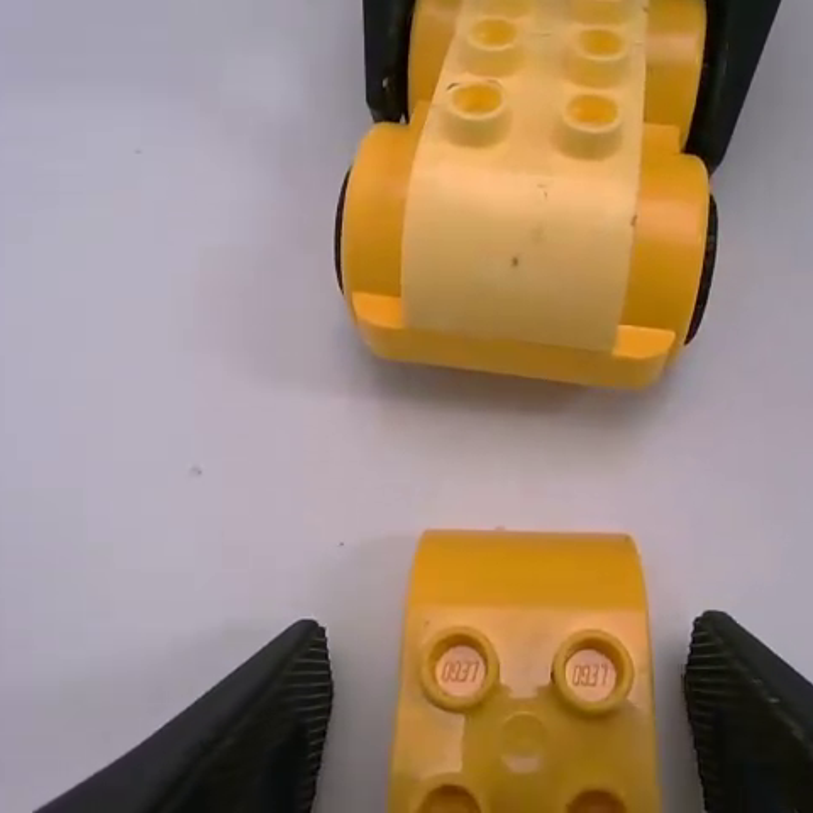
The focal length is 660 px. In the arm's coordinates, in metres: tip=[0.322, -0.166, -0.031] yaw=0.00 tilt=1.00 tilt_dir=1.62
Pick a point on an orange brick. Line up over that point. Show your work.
Orange brick: at (527, 593)
Where the gripper would land: (510, 652)
Error right in the picture: about 0.004 m
Error up in the picture: about 0.004 m
Picture right, in the arm's axes = (cos(yaw), sin(yaw)) = (cos(0.00), sin(0.00)) = (1.000, 0.000)
Picture up, in the arm's axes = (-sin(yaw), cos(yaw)) = (0.000, 1.000)
Move = error right * picture right + error up * picture up = 0.004 * (1.000, 0.000) + 0.004 * (0.000, 1.000) = (0.004, 0.004) m
New position = tip + move = (0.322, -0.166) + (0.004, 0.004) = (0.326, -0.162) m
Length of the move = sqrt(0.004^2 + 0.004^2) = 0.006 m
Lined up before moving (within 0.02 m)? 0.006 < 0.02, so yes
